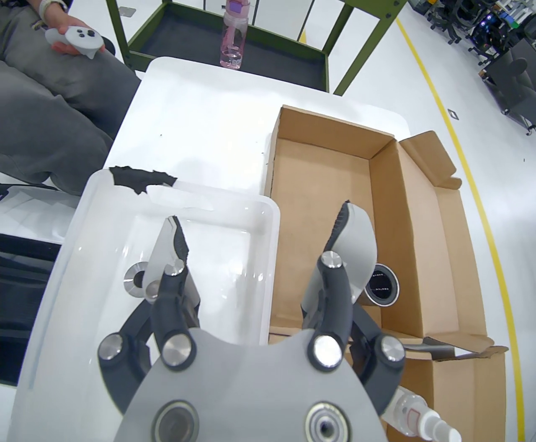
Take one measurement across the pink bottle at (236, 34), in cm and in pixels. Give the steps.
Real size ≈ 7.1 cm
Opposite edges: (223, 33), (246, 35)
Size in the image = √((246 − 223)² + (35 − 33)²) = 23 px
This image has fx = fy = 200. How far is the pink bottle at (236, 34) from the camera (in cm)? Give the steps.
Depth = focal length × real size / size in the image = 200 × 7.1 / 23 = 61.7 cm
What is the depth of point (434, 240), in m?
0.34
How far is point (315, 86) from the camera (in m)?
0.75
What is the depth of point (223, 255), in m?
0.29
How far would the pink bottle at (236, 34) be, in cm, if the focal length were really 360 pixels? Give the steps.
Depth = focal length × real size / size in the image = 360 × 7.1 / 23 = 111.1 cm
